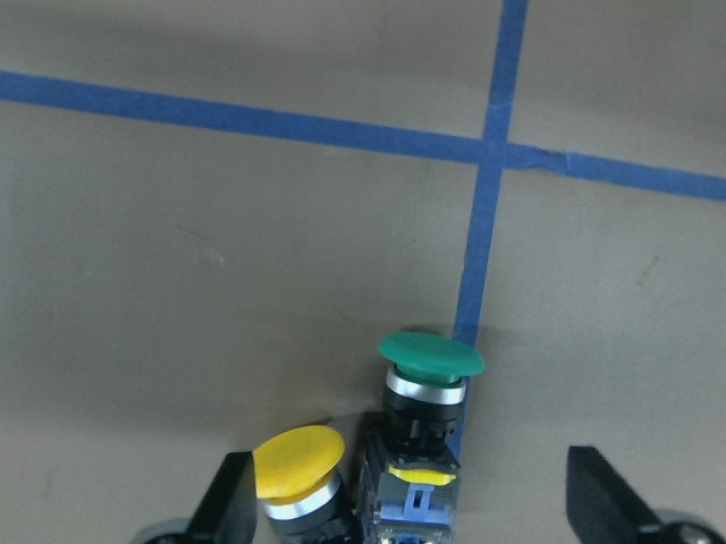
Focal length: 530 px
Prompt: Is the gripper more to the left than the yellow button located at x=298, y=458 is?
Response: No.

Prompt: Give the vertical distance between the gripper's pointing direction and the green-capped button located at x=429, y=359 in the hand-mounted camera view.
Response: Up by 2.6 cm.

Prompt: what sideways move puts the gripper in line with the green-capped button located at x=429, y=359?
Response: Right by 0.9 cm.

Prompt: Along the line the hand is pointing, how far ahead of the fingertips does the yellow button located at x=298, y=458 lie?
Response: 2.1 cm.

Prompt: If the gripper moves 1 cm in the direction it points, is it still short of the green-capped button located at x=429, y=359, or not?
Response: Yes.

